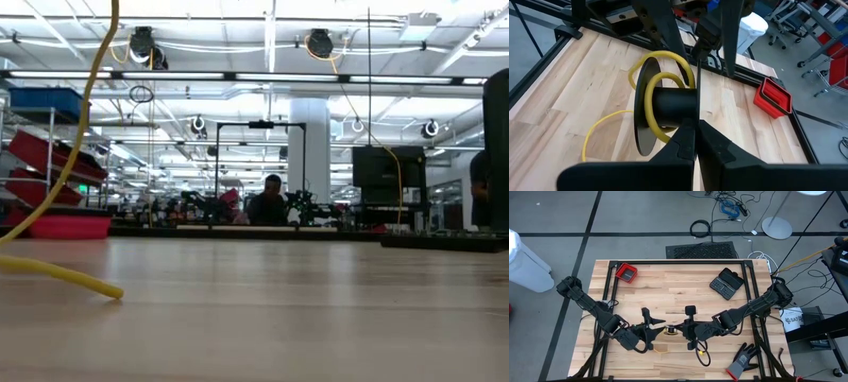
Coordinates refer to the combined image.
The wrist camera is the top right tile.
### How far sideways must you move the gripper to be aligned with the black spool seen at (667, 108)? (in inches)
0.7 inches left, more or less.

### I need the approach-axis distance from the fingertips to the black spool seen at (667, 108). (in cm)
1.1 centimeters ahead.

